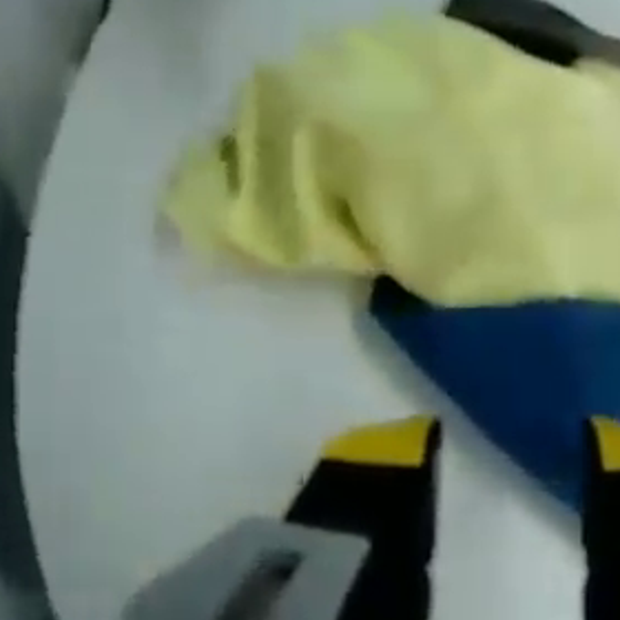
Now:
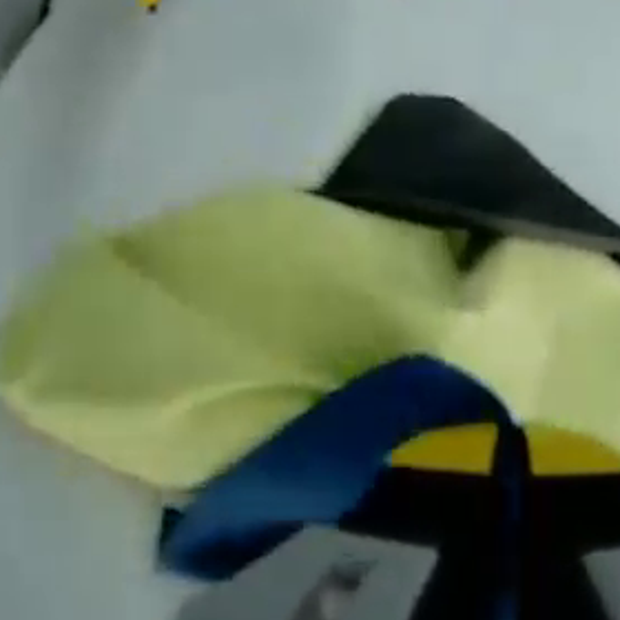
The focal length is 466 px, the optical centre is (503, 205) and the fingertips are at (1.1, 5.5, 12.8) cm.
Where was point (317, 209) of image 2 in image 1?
[445, 24]
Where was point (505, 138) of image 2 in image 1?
[551, 5]
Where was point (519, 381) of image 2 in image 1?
out of view
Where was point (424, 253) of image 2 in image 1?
[529, 58]
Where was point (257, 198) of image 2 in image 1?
[394, 21]
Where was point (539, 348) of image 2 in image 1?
out of view
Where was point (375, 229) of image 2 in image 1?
[490, 38]
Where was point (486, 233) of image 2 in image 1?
[565, 53]
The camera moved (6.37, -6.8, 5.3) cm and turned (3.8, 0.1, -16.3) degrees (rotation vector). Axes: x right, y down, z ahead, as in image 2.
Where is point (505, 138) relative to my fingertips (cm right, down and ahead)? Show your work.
Match in image 1: (551, 5)
Lens distortion: large, but it has little effect on this depth
With the camera's turn undone = (551, 5) rotated by (-3.8, -0.1, 16.3) degrees = (598, 61)
Disparity in x = 598 - 505 = 93 px
Pixels from centre = 598 - 503 = 95 px
Depth = (focal length * move right - pixels from centre * move ahead) / disparity = (466 * 6.37 - 95 * 5.3) / 93 = (2968.42 - 503.5) / 93 = 2464.92 / 93 = 26.5 cm
Right of the camera = (x - centre x) * depth / focal length = (505 - 503) * 26.5 / 466 = 0.1 cm
Down from the camera = (y - centre y) * depth / focal length = (138 - 205) * 26.5 / 466 = -3.8 cm
Offset = (right, down, depth) - fingertips = (0.1, -3.8, 26.5) - (1.1, 5.5, 12.8) = (-1.0, -9.3, 13.7) cm
If I closed now, would that point be between the fingertips? no
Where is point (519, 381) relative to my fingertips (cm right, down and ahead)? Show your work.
Match in image 1: out of view, so can't triangulate
Depth by eye ~ 18.7 cm
Right of the camera ~ 0.7 cm
Down from the camera ~ 7.5 cm
Offset = (right, down, depth) - fingertips = (0.7, 7.5, 18.7) - (1.1, 5.5, 12.8) = (-0.4, 2.0, 5.9) cm
If I closed now, would that point be between the fingertips? no
